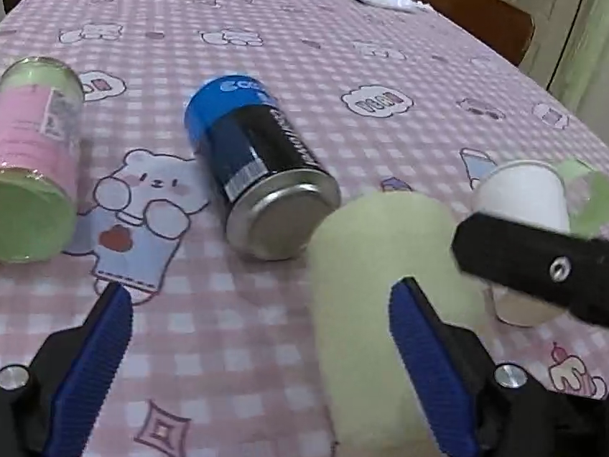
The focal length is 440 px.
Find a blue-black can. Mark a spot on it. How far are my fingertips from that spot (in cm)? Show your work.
Where the fingertips would meet: at (257, 288), depth ≈ 13.1 cm
Blue-black can: at (276, 193), depth ≈ 21.5 cm
Ahead = object depth - fingertip depth = 21.5 - 13.1 = 8.4 cm
Right of the fingertips ≈ 0.9 cm
Down from the fingertips ≈ -2.5 cm
Straight-line distance = √(ahead² + right² + down²) = √(8.4² + 0.9² + (-2.5)²) = 8.8 cm
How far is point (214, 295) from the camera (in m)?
0.225
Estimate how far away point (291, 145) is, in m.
0.232
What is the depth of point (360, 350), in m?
0.144
